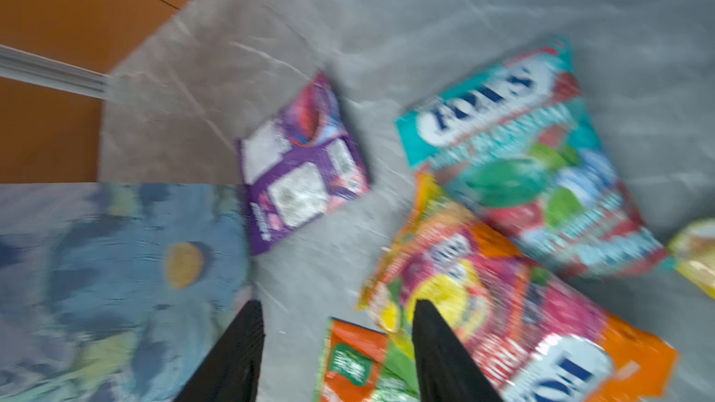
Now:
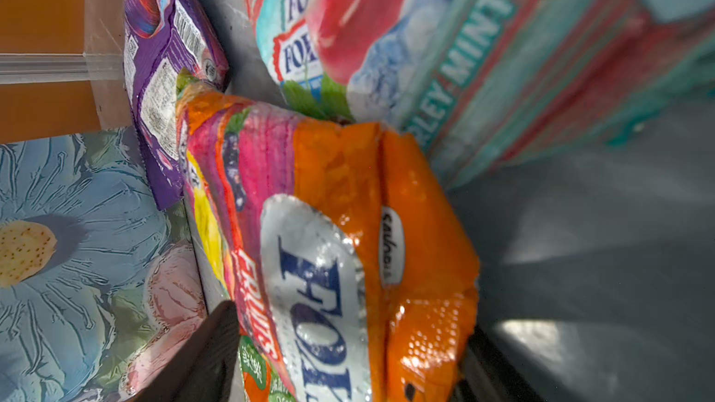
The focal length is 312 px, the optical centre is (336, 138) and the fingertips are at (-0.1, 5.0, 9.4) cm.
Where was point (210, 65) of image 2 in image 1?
[354, 183]
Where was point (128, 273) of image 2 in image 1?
[226, 298]
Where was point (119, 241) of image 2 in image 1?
[226, 271]
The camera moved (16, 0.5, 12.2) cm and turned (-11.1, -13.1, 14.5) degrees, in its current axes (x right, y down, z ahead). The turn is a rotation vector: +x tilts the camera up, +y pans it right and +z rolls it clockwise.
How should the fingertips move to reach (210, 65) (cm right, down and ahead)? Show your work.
Same point in image 1: (354, 183)
Lens distortion: small
With the camera's turn undone = (354, 183) rotated by (11.1, 13.1, -14.5) degrees = (430, 108)
Shift in x = 430 − 210 = 220 px
Pixels from centre = 430 − 336 = 94 px
Depth = (focal length × move right − pixels from centre × move ahead) / shift = (312 × 16 − 94 × 12.2) / 220 = (4992 − 1146.8) / 220 = 3845.2 / 220 = 17.5 cm
Right of the camera ≈ -7.1 cm
Down from the camera ≈ -3.8 cm
Offset = (right, down, depth) − fingertips = (-7.1, -3.8, 17.5) − (-0.1, 5.0, 9.4) = (-7.0, -8.8, 8.1) cm
Is that point where the fingertips would close? no
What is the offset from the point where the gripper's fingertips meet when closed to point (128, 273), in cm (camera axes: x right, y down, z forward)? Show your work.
Same point in image 1: (226, 298)
Lens distortion: small
With the camera's turn undone = (226, 298) rotated by (11.1, 13.1, -14.5) degrees = (337, 235)
Shift in x = 337 − 128 = 209 px
Pixels from centre = 337 − 336 = 1 px
Depth = (focal length × move right − pixels from centre × move ahead) / shift = (312 × 16 − 1 × 12.2) / 209 = (4992 − 12.2) / 209 = 4979.8 / 209 = 23.8 cm
Right of the camera ≈ -15.9 cm
Down from the camera ≈ 9.7 cm
Offset = (right, down, depth) − fingertips = (-15.9, 9.7, 23.8) − (-0.1, 5.0, 9.4) = (-15.8, 4.7, 14.4) cm
Is that point where the fingertips would close? no
